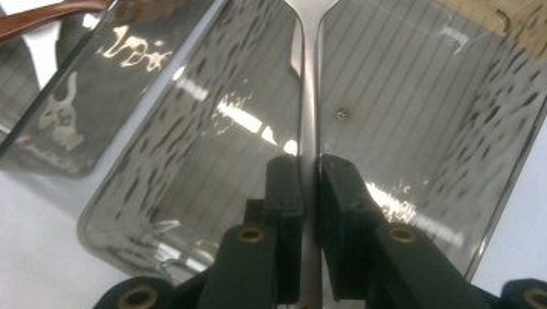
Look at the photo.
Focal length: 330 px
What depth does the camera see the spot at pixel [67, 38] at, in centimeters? Around 21.8 centimeters
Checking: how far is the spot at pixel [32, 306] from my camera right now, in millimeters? Around 202 millimeters
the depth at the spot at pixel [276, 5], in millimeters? Around 222 millimeters
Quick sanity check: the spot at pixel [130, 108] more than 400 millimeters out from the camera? No
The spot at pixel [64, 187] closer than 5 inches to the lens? No
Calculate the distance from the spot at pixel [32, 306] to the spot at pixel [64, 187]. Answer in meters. Around 0.074 meters
